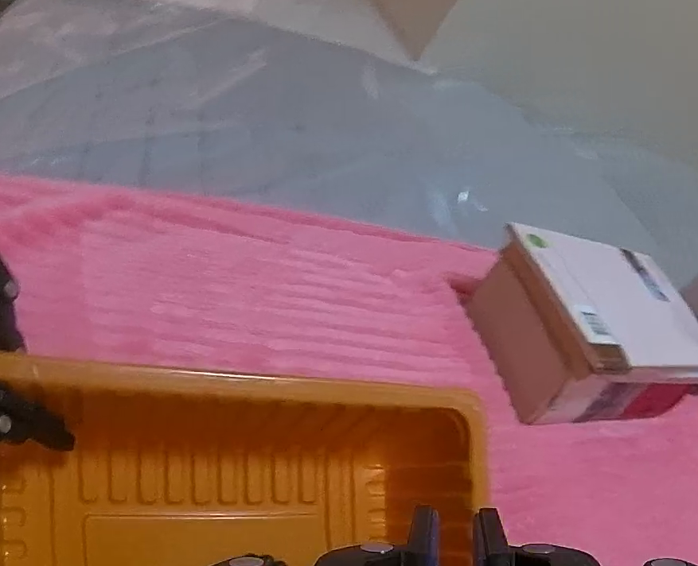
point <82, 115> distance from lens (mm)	566
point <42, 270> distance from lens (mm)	393
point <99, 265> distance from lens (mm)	421
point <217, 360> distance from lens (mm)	408
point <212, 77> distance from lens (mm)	728
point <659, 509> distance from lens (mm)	467
